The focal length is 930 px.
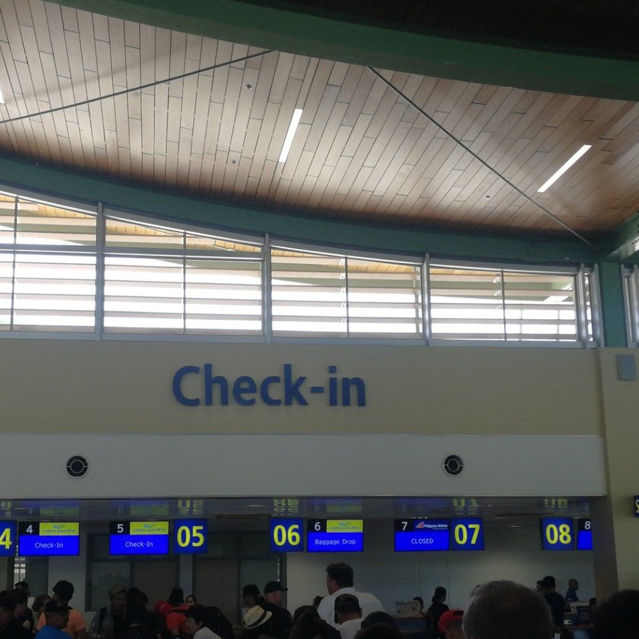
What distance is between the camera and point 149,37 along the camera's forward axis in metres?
9.01

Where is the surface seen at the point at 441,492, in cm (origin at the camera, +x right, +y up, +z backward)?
(162, -229, -1221)

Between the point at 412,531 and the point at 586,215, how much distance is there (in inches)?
207

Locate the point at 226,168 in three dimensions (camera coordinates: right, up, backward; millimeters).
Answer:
(-1174, 1908, -11816)

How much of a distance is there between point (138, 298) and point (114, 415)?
1648 millimetres

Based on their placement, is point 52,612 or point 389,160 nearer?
point 52,612

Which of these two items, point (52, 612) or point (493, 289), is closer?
point (52, 612)

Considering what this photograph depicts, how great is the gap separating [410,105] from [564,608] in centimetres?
816

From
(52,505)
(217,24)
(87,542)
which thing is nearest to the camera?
(217,24)

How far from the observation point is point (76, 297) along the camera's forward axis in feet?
40.1

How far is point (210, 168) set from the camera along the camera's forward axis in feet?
39.0

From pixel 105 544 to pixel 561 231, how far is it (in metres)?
10.6

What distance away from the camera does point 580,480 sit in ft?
41.3

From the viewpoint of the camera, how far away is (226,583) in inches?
710

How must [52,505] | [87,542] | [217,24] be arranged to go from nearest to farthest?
[217,24] < [52,505] < [87,542]

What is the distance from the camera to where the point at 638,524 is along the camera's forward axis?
41.0 feet

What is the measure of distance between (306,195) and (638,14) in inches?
203

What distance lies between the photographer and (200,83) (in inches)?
387

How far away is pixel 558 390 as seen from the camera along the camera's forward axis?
12851 mm

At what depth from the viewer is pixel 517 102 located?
969 centimetres

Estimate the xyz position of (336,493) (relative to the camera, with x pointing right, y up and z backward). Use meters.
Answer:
(0.22, -2.25, -11.90)

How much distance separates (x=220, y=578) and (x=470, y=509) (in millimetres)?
6191

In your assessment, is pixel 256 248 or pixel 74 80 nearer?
pixel 74 80
